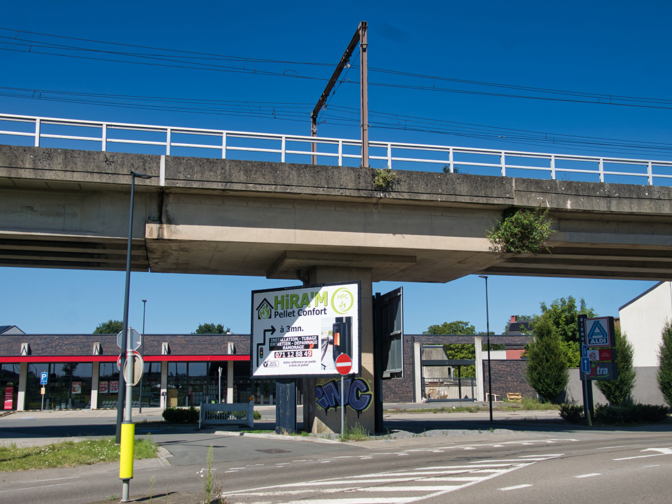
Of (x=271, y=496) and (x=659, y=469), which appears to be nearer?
(x=271, y=496)

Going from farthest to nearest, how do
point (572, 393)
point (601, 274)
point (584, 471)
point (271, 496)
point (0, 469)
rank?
point (572, 393), point (601, 274), point (0, 469), point (584, 471), point (271, 496)

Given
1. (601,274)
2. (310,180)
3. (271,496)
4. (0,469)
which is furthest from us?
(601,274)

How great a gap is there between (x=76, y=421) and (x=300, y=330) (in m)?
18.7

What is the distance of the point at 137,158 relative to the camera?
659 inches

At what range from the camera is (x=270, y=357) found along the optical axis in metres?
20.9

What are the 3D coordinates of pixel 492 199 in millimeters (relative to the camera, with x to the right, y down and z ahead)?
(4794, -1608, 18594)

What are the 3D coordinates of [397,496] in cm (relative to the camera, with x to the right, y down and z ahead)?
(85, 336, 837)

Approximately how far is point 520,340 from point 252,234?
194ft

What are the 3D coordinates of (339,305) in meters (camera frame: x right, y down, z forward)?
(0.10, 1.74, 19.67)

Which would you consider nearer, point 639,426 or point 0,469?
point 0,469

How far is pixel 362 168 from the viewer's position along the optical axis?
1787 cm

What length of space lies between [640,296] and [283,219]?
121ft

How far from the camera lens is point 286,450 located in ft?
53.6

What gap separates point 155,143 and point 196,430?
1265 centimetres

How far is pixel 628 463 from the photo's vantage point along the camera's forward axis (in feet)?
38.0

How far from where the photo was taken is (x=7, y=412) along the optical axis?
146 ft

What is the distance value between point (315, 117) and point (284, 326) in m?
9.21

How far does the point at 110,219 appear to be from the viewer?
17329mm

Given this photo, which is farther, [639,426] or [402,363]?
[639,426]

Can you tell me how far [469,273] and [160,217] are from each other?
1125 centimetres

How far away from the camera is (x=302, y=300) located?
20481 mm

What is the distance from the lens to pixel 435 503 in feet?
25.8
